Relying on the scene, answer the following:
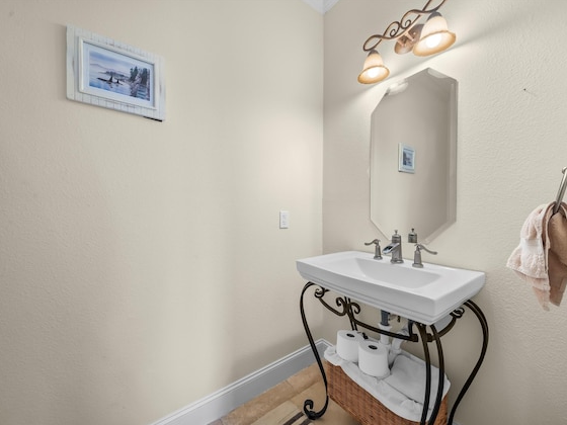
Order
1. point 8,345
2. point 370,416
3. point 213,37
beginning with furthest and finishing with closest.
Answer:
point 213,37 → point 370,416 → point 8,345

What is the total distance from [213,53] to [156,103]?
16.7 inches

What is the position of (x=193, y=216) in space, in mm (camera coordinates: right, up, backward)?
(-435, -18, -1210)

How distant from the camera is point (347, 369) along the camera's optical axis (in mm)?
1113

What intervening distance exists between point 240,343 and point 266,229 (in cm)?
65

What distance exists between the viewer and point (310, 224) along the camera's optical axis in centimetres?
166

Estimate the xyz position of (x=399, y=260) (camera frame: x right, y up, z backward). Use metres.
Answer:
(0.57, -0.24, -1.18)

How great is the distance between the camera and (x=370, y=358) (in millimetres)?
1052

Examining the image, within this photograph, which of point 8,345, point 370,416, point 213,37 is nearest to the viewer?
point 8,345

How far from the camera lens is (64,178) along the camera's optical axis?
3.07 ft

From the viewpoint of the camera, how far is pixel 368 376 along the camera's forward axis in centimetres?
105

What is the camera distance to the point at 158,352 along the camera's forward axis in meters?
1.13

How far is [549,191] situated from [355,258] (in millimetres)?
795

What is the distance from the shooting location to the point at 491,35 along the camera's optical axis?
3.08 ft

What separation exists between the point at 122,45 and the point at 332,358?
5.49 feet

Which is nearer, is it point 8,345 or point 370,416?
point 8,345

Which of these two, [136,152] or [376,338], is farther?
[376,338]

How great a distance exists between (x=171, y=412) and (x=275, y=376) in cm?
58

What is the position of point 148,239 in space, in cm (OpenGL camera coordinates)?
(-60, -12, -110)

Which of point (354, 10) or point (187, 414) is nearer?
point (187, 414)

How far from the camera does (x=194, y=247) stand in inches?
47.9

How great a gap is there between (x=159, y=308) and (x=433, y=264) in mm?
1290

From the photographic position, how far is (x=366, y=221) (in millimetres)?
1433
